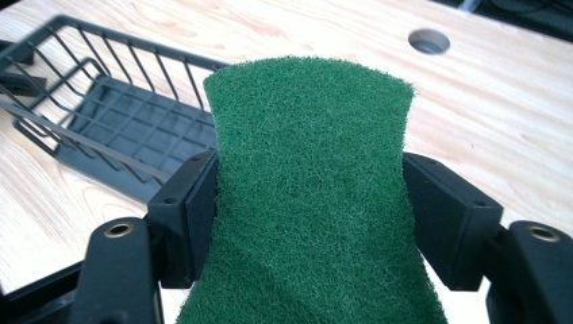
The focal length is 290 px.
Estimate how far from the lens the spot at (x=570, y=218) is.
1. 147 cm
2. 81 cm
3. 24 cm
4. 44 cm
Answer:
3. 24 cm
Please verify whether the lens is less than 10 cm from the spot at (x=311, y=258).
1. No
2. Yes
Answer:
2. Yes
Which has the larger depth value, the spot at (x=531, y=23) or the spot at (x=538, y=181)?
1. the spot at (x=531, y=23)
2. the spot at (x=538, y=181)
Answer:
1. the spot at (x=531, y=23)
